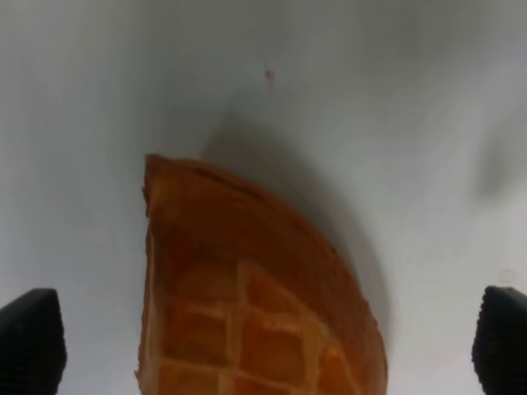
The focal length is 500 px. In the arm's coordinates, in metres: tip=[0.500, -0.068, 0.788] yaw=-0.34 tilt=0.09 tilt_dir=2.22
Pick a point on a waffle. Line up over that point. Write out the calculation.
Waffle: at (257, 310)
Where the gripper would land: (276, 307)
Offset right in the picture ≈ -0.004 m
Offset up in the picture ≈ -0.003 m
Picture right, in the arm's axes = (cos(yaw), sin(yaw)) = (cos(-0.34), sin(-0.34)) = (0.943, -0.333)
Picture up, in the arm's axes = (-sin(yaw), cos(yaw)) = (0.333, 0.943)
Move = offset right × picture right + offset up × picture up = -0.004 × (0.943, -0.333) + (-0.003) × (0.333, 0.943) = (-0.005, -0.001) m
Goal = tip + move = (0.500, -0.068) + (-0.005, -0.001) = (0.495, -0.069) m
Distance to move = √((-0.005)² + (-0.001)²) = 0.005 m
Lined up already (within 0.02 m)? 0.005 < 0.02, so yes
